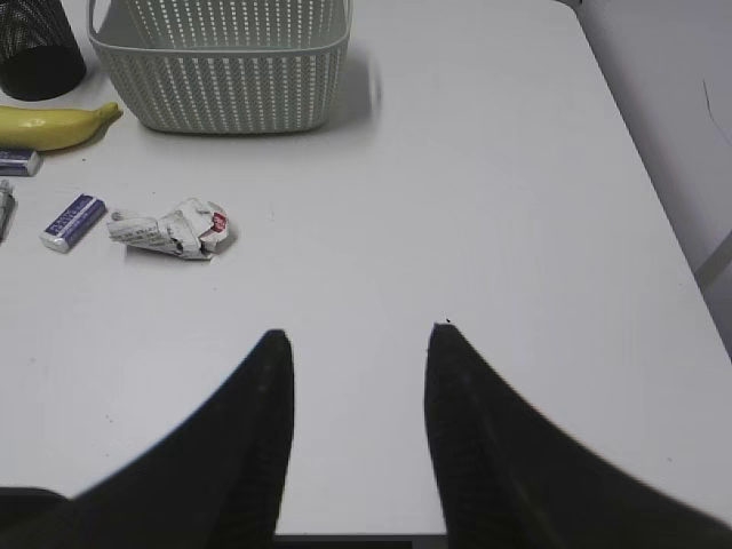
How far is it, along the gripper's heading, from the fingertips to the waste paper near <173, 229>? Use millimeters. 280 mm ahead.
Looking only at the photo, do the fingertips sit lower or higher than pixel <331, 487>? The fingertips are higher in the photo.
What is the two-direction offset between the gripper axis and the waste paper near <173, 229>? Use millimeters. The gripper should go 131 mm left and 79 mm down.
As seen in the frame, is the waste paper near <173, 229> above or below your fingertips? The waste paper near <173, 229> appears above the fingertips in the frame.
